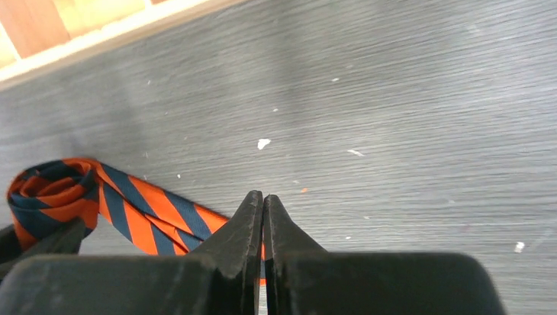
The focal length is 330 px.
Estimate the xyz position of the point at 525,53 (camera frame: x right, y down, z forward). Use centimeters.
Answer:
(13.0, -5.5, 17.7)

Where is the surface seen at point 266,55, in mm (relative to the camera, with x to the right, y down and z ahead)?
(-8, -66, 213)

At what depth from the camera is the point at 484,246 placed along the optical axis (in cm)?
22.6

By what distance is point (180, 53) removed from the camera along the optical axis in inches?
8.99

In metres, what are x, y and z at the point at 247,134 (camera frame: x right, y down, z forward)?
(-0.023, -0.016, 0.240)

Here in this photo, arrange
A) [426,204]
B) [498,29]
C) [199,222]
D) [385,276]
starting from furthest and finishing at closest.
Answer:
[199,222], [426,204], [498,29], [385,276]

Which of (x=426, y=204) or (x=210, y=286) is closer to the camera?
(x=210, y=286)

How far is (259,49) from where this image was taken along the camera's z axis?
0.21 meters

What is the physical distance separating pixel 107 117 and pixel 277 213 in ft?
0.70

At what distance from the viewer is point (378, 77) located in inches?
7.92

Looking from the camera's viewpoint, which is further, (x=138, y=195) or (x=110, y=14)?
(x=138, y=195)

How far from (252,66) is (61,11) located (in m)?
0.15

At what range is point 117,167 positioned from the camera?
28.7 centimetres

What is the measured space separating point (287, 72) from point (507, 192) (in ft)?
0.52

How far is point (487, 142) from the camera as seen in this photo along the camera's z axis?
0.654 ft

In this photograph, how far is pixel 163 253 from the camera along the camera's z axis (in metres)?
0.30

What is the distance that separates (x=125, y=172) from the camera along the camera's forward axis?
287 millimetres

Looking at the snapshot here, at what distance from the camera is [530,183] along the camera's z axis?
0.20 meters

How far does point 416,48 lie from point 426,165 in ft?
0.24

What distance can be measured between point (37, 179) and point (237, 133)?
16.8cm

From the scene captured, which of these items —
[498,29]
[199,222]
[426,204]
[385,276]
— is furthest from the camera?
[199,222]

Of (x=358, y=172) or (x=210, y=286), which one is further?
(x=358, y=172)

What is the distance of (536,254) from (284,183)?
174mm
